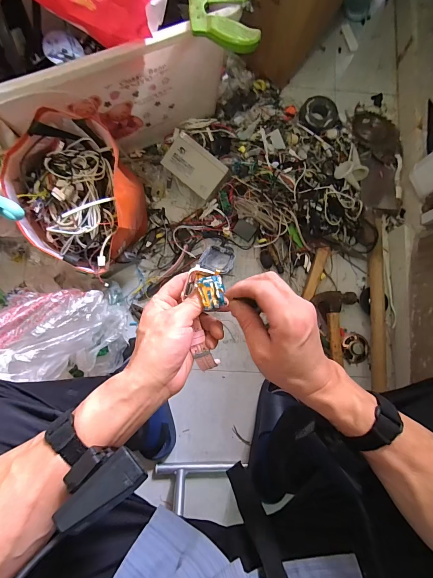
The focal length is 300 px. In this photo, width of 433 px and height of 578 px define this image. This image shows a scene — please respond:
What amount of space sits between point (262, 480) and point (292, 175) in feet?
2.302

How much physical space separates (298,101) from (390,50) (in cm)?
33.1

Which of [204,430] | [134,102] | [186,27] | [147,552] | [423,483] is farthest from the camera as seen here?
[204,430]

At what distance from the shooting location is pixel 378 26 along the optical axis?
35.61 inches

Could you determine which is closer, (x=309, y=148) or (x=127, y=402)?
(x=127, y=402)

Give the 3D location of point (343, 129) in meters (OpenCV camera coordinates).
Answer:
(0.355, -0.445, 0.835)

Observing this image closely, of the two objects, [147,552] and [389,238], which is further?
[389,238]

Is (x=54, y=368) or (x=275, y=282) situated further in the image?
(x=54, y=368)

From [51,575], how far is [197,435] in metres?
0.450

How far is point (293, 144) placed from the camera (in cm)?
80.1

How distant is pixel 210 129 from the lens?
764 mm

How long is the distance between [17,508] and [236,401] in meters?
0.543

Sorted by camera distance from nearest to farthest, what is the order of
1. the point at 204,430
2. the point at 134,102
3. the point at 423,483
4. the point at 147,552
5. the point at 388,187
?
the point at 423,483 → the point at 147,552 → the point at 134,102 → the point at 204,430 → the point at 388,187

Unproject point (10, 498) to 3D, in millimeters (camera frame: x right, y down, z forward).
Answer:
(-170, 173, 247)

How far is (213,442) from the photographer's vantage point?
28.33 inches

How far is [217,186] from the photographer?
0.741 m

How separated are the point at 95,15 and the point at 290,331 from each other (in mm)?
543

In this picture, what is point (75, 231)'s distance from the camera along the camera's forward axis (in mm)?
585

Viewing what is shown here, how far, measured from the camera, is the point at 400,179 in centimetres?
82.2

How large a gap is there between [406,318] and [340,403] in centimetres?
54.5

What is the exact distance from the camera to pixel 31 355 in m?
0.473

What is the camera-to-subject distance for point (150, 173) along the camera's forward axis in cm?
80.6

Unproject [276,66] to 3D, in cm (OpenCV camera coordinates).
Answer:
(15.8, -58.6, 78.6)
